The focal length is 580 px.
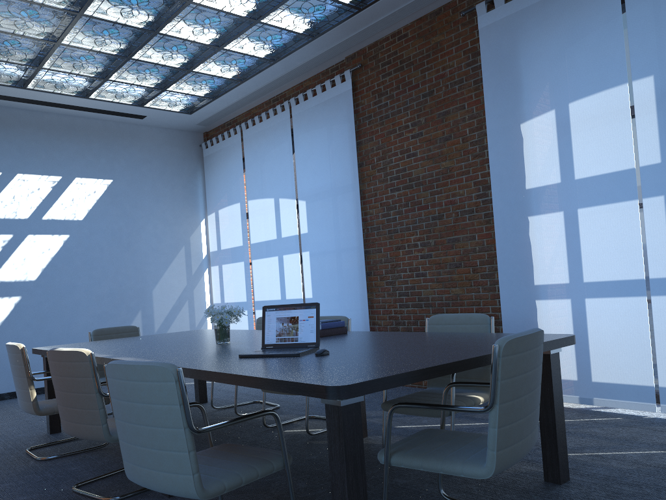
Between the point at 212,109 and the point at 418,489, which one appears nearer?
the point at 418,489

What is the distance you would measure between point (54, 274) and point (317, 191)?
398cm

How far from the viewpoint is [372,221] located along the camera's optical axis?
6847 millimetres

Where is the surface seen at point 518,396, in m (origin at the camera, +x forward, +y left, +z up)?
(2.41, -0.78, -0.52)

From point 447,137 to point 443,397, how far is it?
365 centimetres

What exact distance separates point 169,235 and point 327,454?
623cm

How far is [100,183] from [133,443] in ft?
23.3

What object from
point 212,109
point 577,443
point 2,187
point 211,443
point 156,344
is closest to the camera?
point 211,443

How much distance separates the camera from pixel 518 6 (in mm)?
5218

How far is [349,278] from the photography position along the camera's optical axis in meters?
7.09

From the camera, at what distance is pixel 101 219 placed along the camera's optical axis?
8709 mm

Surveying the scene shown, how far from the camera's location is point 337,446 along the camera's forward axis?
2214 mm

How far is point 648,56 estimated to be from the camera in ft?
14.4

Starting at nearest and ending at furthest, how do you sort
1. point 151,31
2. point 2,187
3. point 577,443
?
point 577,443, point 151,31, point 2,187

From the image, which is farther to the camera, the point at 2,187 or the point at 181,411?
the point at 2,187

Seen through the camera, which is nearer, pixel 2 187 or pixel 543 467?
pixel 543 467

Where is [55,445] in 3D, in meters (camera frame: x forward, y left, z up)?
(4.93, 2.38, -1.48)

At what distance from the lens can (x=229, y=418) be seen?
5.53 meters

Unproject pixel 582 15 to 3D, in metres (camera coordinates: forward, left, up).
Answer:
(4.77, -2.07, 2.13)

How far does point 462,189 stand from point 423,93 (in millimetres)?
1180

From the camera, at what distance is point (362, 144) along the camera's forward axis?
6.93 meters

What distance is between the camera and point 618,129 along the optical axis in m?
4.59

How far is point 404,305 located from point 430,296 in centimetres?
40
